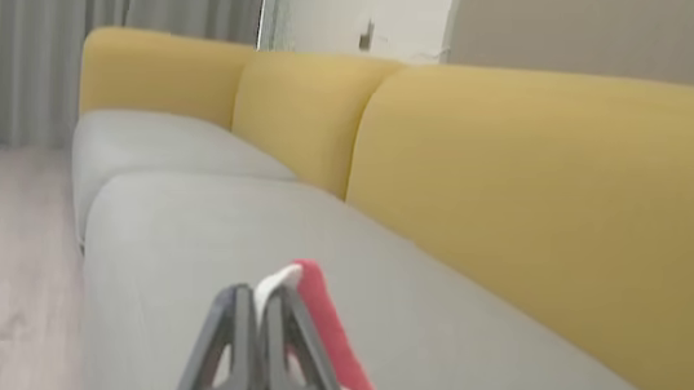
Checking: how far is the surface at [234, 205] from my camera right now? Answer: 113.6 cm.
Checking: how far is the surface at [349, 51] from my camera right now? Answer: 244.3 cm.
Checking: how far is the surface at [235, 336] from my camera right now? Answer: 9.1 cm.
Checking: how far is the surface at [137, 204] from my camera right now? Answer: 109.8 cm.
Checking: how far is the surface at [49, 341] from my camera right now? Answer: 122.6 cm.
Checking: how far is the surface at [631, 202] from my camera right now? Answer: 83.8 cm.
